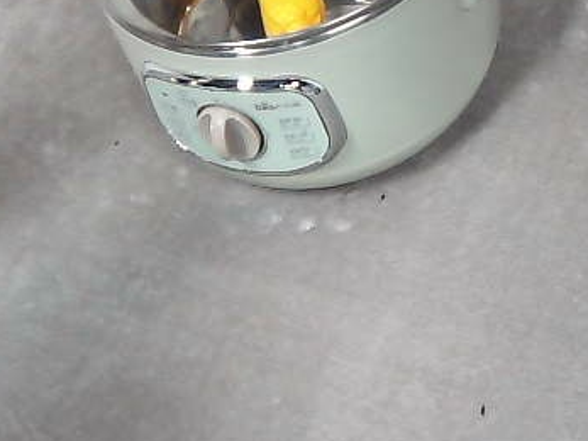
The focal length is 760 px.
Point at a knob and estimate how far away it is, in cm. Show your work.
Location: (227, 129)
Endpoints: (204, 107), (254, 156)
Size in the image = sqrt((254 - 204)^2 + (156 - 107)^2) = 70 px
Real size: about 3.8 cm
Distance = focal length * real size / size in the image = 760 * 3.8 / 70 = 41.3 cm
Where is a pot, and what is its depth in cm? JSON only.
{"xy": [317, 107], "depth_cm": 42.2}
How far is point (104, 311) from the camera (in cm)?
50.7
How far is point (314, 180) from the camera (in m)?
0.484
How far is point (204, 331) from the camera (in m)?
0.487
